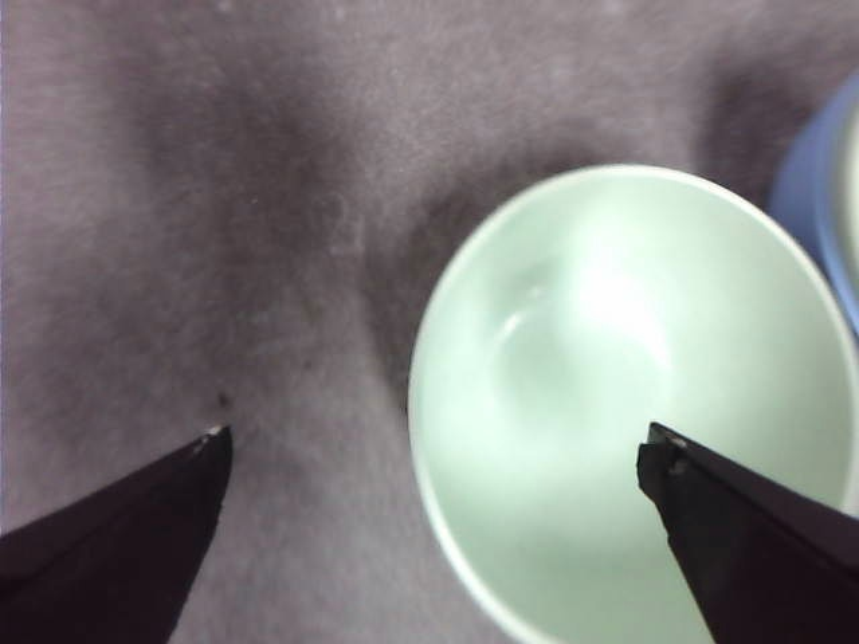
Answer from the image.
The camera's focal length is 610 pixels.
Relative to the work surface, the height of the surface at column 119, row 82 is 0.0 centimetres.
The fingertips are 9.1 centimetres off the work surface.
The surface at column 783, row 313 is 4.4 centimetres above the work surface.
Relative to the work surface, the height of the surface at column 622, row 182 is 5.4 centimetres.
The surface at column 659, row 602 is 4.0 centimetres above the work surface.
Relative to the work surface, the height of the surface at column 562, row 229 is 3.6 centimetres.
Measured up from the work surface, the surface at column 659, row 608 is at 4.2 centimetres.
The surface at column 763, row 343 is 3.7 centimetres above the work surface.
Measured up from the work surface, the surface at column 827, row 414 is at 5.0 centimetres.
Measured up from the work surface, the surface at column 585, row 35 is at 0.0 centimetres.
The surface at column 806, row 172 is 4.5 centimetres above the work surface.
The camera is 21.4 centimetres above the work surface.
